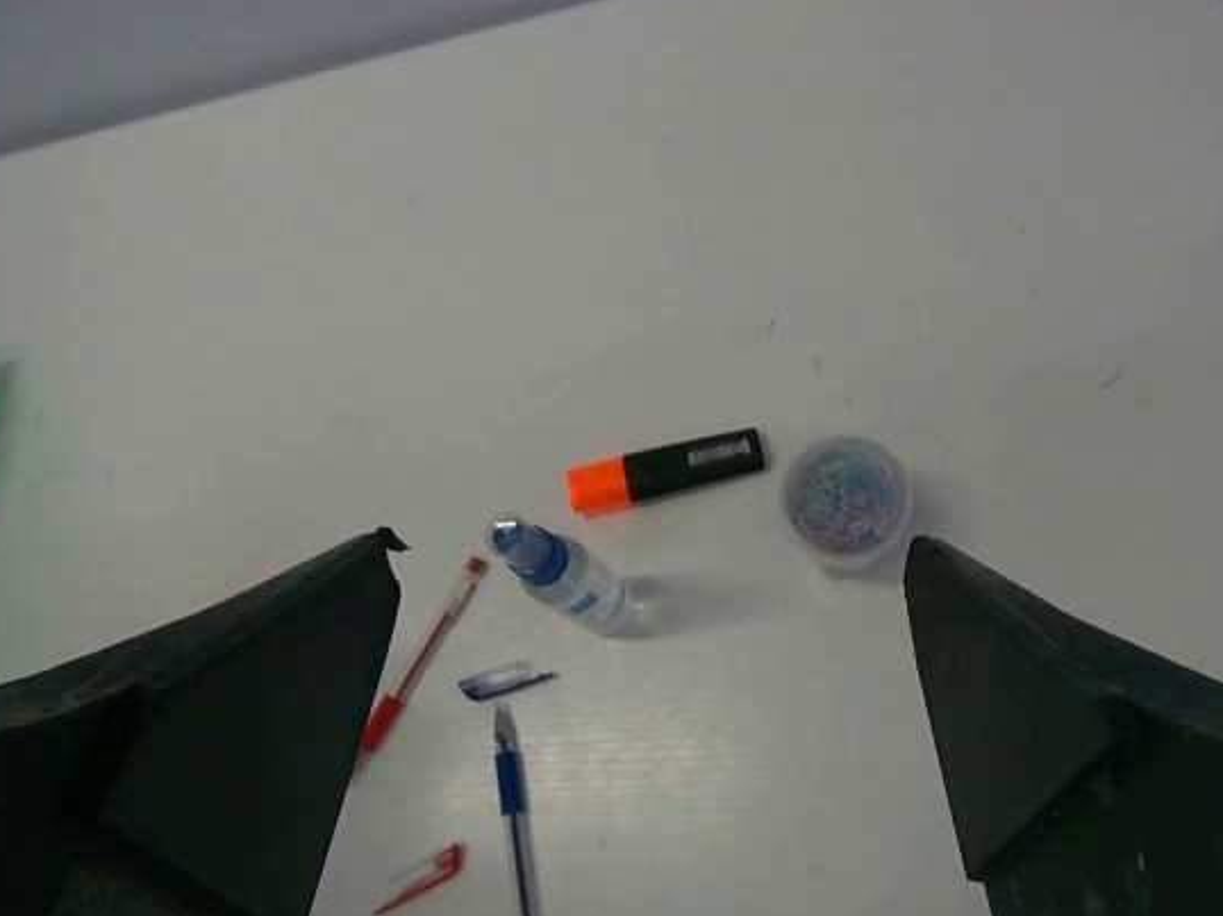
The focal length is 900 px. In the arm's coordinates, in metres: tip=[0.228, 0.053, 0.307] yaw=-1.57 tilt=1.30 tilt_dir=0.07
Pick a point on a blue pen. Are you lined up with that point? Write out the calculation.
Blue pen: pixel (508, 746)
Going straight down, the gripper lands at: (833, 740)
Offset right in the picture ≈ -0.160 m
Offset up in the picture ≈ -0.001 m
Picture right, in the arm's axes = (cos(yaw), sin(yaw)) = (cos(-1.57), sin(-1.57)) = (0.001, -1.000)
Picture up, in the arm's axes = (-sin(yaw), cos(yaw)) = (1.000, 0.001)
Move = offset right × picture right + offset up × picture up = -0.160 × (0.001, -1.000) + (-0.001) × (1.000, 0.001) = (-0.001, 0.160) m
Target = tip + move = (0.228, 0.053) + (-0.001, 0.160) = (0.227, 0.213) m
Length of the move = √((-0.001)² + 0.160²) = 0.160 m
Lined up (within 0.02 m)? 0.160 ≥ 0.02, so no
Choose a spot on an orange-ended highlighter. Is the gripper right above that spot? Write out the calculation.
Orange-ended highlighter: pixel (612, 485)
Going straight down, the gripper lands at: (833, 740)
Offset right in the picture ≈ -0.106 m
Offset up in the picture ≈ 0.130 m
Picture right, in the arm's axes = (cos(yaw), sin(yaw)) = (cos(-1.57), sin(-1.57)) = (0.001, -1.000)
Picture up, in the arm's axes = (-sin(yaw), cos(yaw)) = (1.000, 0.001)
Move = offset right × picture right + offset up × picture up = -0.106 × (0.001, -1.000) + 0.130 × (1.000, 0.001) = (0.130, 0.106) m
Target = tip + move = (0.228, 0.053) + (0.130, 0.106) = (0.358, 0.159) m
Length of the move = √(0.130² + 0.106²) = 0.168 m
Lined up (within 0.02 m)? 0.168 ≥ 0.02, so no
